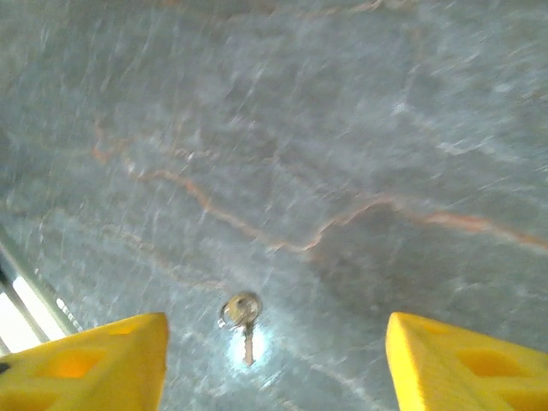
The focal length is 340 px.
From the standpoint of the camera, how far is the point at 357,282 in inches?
5.79

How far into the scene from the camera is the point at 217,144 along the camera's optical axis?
176 millimetres

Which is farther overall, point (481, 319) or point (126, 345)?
point (481, 319)

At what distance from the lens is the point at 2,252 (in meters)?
0.22

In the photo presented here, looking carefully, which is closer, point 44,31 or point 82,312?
point 82,312

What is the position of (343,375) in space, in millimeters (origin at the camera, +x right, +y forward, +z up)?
(29, 146, -76)

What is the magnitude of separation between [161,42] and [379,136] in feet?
0.45

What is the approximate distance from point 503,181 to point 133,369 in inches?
5.61

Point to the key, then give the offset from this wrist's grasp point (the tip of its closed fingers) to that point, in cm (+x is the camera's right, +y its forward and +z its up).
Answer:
(243, 315), offset (-1.7, 6.9, -2.0)

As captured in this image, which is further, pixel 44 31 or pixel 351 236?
pixel 44 31

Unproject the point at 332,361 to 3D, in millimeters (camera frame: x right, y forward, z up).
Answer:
(24, 148, -71)

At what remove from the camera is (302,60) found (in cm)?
16.4

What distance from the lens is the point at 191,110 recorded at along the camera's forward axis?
183 mm

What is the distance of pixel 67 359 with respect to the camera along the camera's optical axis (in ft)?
0.23

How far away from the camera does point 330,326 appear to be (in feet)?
0.49

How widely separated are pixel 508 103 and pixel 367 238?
0.258ft

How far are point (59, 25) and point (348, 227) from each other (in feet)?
0.77

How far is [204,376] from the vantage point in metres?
0.17
